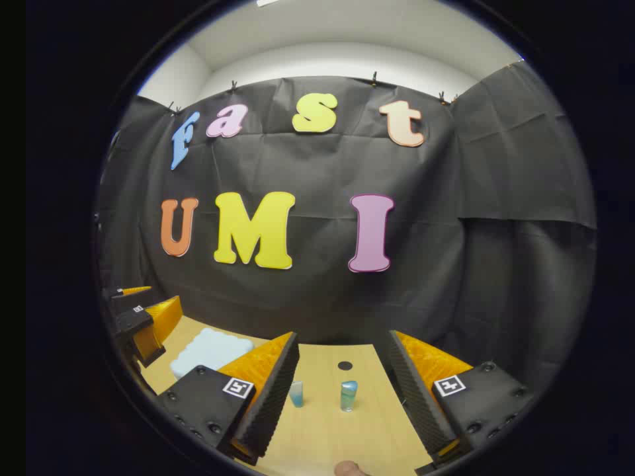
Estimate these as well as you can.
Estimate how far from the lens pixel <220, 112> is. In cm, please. ~81.0 cm.
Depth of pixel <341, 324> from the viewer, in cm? ~79.9 cm.
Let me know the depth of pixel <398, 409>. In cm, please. ~40.2 cm.
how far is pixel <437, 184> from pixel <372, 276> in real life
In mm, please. ~511 mm.
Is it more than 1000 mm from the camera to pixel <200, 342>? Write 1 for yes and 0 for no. 0
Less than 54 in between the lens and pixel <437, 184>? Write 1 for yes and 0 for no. 1
